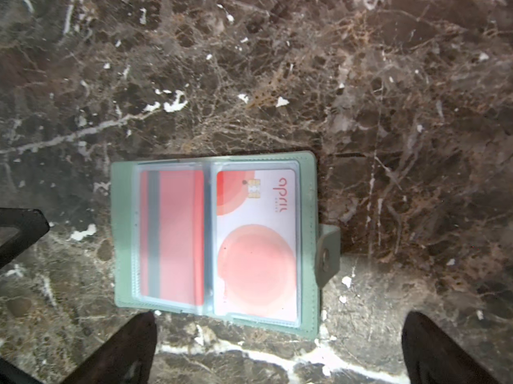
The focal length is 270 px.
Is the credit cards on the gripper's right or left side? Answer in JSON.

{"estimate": "left"}

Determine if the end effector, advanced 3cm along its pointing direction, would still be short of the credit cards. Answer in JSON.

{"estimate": true}

